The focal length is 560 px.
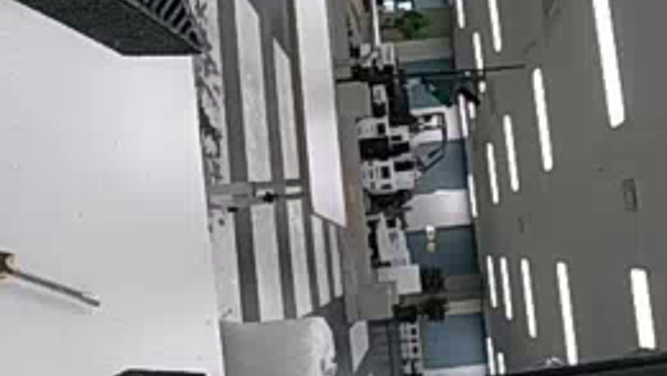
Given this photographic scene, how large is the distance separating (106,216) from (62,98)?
100 mm

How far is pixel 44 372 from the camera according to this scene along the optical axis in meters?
0.392

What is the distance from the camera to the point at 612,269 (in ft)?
15.419

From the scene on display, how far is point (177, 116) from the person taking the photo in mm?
656

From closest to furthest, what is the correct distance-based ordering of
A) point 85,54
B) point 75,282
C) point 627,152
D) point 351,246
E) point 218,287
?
1. point 75,282
2. point 85,54
3. point 218,287
4. point 627,152
5. point 351,246

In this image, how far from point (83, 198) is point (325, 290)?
5.149m

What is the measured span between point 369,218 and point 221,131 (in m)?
6.686

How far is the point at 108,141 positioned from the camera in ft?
1.666

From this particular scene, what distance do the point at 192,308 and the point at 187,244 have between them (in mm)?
70

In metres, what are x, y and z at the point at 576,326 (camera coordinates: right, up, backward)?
(2.784, -1.588, -6.015)

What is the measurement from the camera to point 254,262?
3.391 m

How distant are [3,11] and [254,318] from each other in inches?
118.33

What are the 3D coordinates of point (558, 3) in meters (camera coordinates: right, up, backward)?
(2.354, 1.935, -5.620)

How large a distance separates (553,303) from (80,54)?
23.889 feet

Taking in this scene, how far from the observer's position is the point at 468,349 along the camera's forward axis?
39.681 ft

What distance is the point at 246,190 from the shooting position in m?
1.689

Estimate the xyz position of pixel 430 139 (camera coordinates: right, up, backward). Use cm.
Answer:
(201.5, 99.7, -1132.9)

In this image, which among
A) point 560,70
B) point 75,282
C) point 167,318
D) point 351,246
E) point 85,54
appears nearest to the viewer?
point 75,282

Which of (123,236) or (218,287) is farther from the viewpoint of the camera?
(218,287)

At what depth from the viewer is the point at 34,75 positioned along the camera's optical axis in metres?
0.425

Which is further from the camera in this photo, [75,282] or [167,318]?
[167,318]

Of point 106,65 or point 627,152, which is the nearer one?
point 106,65

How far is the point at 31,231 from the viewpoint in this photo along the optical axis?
40.0cm
